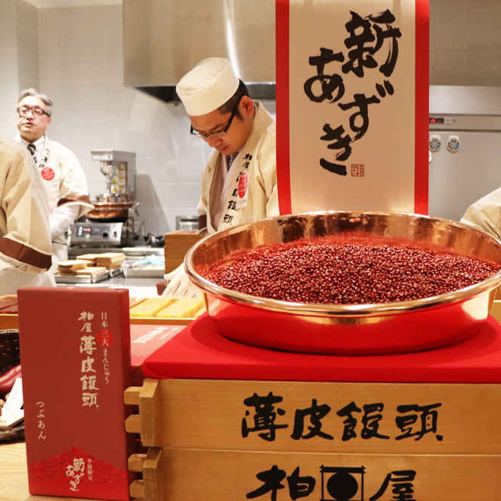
How far does the camera sit from the wooden crate located at (451, 436)?
Answer: 89.6 centimetres.
Range to the pile of red beans?
Answer: 102.0 centimetres.
Depth to the man wearing glasses located at (230, 154), please.
Answer: 247.1 centimetres.
How far off is the red fabric cloth from whoever took this picture?
Answer: 88.2 centimetres.
